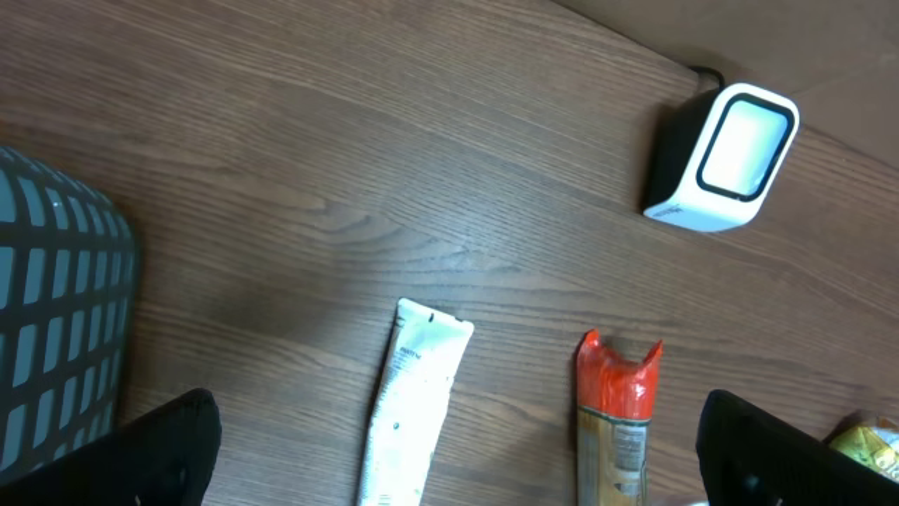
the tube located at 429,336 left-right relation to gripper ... Left
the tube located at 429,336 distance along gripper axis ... 10 inches
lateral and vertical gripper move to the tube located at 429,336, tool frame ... Left 1 inch and down 6 inches
